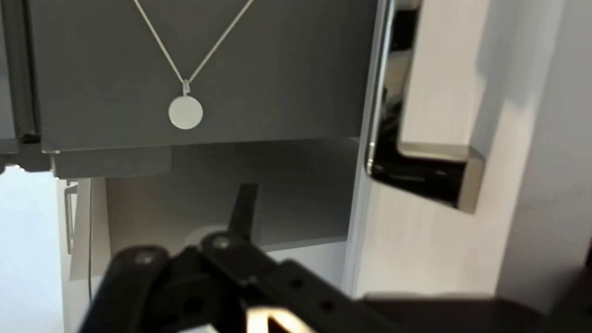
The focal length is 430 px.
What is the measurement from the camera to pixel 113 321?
8.7cm

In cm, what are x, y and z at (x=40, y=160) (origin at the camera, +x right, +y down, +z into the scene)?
(-24.4, -0.6, 41.0)

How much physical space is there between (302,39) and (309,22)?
0.060ft

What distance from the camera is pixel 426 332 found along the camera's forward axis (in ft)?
0.283

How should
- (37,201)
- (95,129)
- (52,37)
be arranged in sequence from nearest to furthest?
(52,37) < (95,129) < (37,201)

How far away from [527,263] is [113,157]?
1.360ft

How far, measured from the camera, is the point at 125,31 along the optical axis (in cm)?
38.1

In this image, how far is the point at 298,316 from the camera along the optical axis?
3.28 inches

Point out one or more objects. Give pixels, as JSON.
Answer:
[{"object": "shiny handle", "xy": [420, 172]}]

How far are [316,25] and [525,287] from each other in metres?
0.388

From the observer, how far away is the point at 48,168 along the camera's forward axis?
1.367 ft

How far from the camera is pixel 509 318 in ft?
0.299

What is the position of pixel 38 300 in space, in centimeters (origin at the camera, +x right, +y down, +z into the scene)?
(-94.6, 49.1, 159.3)

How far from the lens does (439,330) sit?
87 millimetres

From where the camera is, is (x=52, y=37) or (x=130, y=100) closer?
(x=52, y=37)

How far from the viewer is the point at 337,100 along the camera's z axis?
483mm

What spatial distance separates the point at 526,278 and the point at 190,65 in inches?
14.60

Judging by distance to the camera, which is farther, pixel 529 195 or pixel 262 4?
pixel 262 4
